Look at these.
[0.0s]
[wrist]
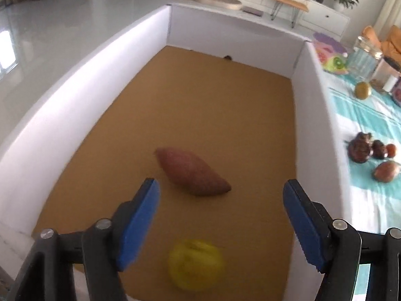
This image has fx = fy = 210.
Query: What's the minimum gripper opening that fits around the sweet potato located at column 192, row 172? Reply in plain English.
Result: The breadth of the sweet potato located at column 192, row 172 is about 0.038 m.
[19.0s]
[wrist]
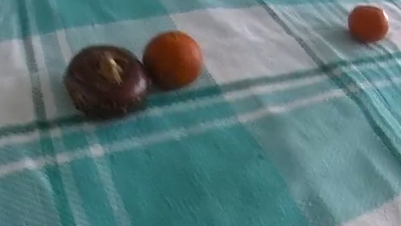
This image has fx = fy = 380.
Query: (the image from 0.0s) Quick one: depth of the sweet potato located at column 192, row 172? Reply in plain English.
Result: Measured from the camera, the sweet potato located at column 192, row 172 is 0.211 m away.
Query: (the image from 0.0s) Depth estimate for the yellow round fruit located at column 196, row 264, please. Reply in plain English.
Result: The image puts the yellow round fruit located at column 196, row 264 at a depth of 0.143 m.
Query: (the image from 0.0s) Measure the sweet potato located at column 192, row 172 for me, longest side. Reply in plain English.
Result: The longest visible dimension of the sweet potato located at column 192, row 172 is 0.089 m.
